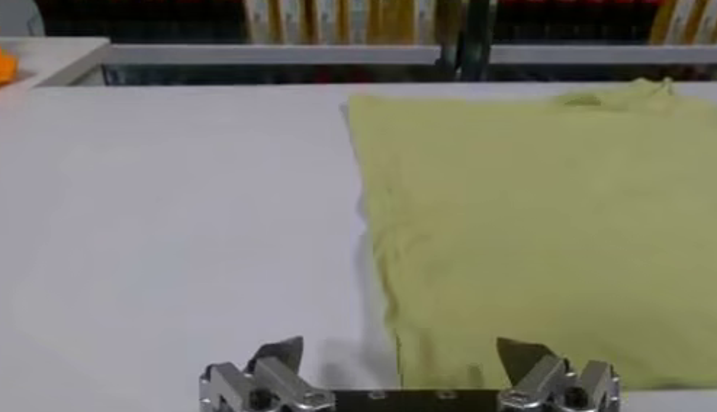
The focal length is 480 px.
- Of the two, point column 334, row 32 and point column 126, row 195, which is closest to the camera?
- Point column 126, row 195, I think.
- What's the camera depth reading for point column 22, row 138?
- Maybe 470 mm.
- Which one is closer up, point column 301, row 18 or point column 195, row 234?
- It looks like point column 195, row 234 is nearer.
